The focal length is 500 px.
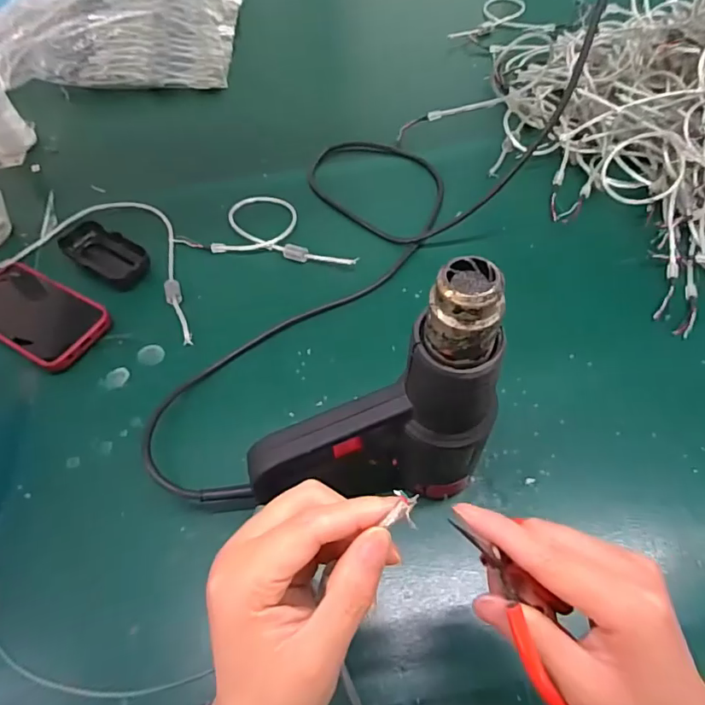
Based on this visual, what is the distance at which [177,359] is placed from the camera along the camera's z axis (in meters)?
0.495

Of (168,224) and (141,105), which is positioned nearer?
(168,224)

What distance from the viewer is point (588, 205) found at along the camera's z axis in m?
0.563

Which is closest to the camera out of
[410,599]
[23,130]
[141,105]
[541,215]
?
[410,599]

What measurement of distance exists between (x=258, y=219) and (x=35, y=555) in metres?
0.400

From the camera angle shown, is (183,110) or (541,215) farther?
(183,110)

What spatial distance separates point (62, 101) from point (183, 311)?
0.489m

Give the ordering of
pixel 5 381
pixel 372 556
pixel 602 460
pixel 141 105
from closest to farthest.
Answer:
pixel 372 556, pixel 602 460, pixel 5 381, pixel 141 105

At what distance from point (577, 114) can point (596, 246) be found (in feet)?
0.661

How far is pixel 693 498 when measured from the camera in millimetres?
398

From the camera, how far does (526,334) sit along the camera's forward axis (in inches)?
19.41

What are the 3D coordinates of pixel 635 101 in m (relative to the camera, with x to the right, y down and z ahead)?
(0.326, -0.288, 0.574)

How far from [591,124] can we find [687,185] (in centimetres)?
13.6

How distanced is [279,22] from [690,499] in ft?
5.246

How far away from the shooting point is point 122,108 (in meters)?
0.742

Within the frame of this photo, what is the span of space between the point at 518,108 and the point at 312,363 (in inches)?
17.13

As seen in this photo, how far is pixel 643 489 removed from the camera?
407 mm

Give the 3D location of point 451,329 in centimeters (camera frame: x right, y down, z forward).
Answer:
(5.0, -1.2, 25.2)

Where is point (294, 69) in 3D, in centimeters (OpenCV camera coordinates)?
(-17.8, -87.6, 154.4)

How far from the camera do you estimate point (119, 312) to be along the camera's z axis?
52.9cm

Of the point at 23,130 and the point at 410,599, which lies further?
the point at 23,130

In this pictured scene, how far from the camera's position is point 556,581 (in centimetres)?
20.6

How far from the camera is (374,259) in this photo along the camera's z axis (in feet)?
1.818
